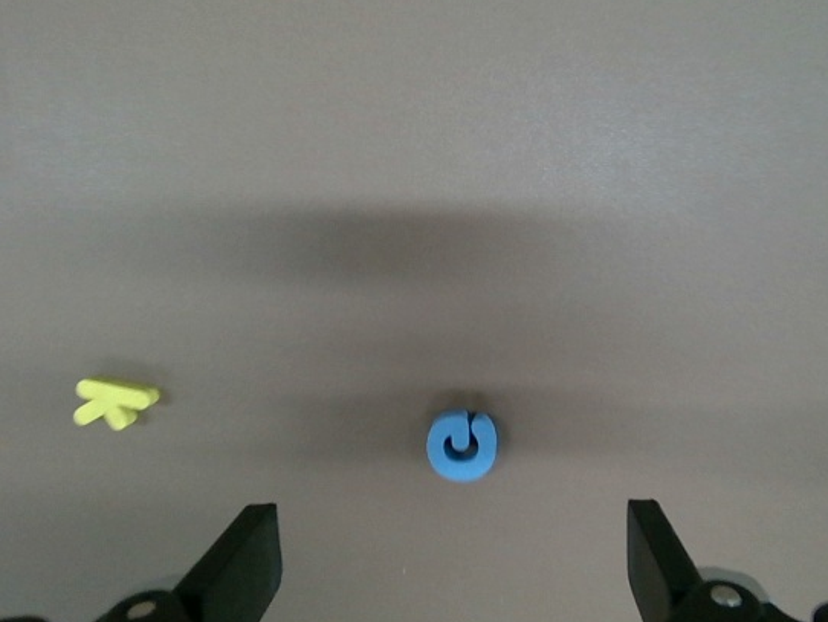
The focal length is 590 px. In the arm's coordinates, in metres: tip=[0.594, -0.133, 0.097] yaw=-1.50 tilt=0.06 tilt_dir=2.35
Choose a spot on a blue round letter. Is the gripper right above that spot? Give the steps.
Blue round letter: at (460, 445)
Going straight down, the gripper lands at: (476, 395)
Error right in the image: about -0.007 m
Error up in the image: about -0.021 m
Image right, in the arm's axes = (cos(yaw), sin(yaw)) = (cos(-1.50), sin(-1.50)) = (0.071, -0.997)
Image up, in the arm's axes = (-sin(yaw), cos(yaw)) = (0.997, 0.071)
Move = error right * image right + error up * image up = -0.007 * (0.071, -0.997) + (-0.021) * (0.997, 0.071) = (-0.021, 0.005) m
Target = tip + move = (0.594, -0.133) + (-0.021, 0.005) = (0.573, -0.128) m
Distance to move = sqrt((-0.021)^2 + 0.005^2) = 0.022 m
Lined up (within 0.02 m)? 0.022 >= 0.02, so no
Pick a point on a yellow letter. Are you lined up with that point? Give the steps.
Yellow letter: at (115, 404)
Going straight down, the gripper lands at: (476, 395)
Error right in the image: about -0.164 m
Error up in the image: about -0.001 m
Image right, in the arm's axes = (cos(yaw), sin(yaw)) = (cos(-1.50), sin(-1.50)) = (0.071, -0.997)
Image up, in the arm's axes = (-sin(yaw), cos(yaw)) = (0.997, 0.071)
Move = error right * image right + error up * image up = -0.164 * (0.071, -0.997) + (-0.001) * (0.997, 0.071) = (-0.013, 0.163) m
Target = tip + move = (0.594, -0.133) + (-0.013, 0.163) = (0.581, 0.030) m
Distance to move = sqrt((-0.013)^2 + 0.163^2) = 0.164 m
Lined up (within 0.02 m)? 0.164 >= 0.02, so no
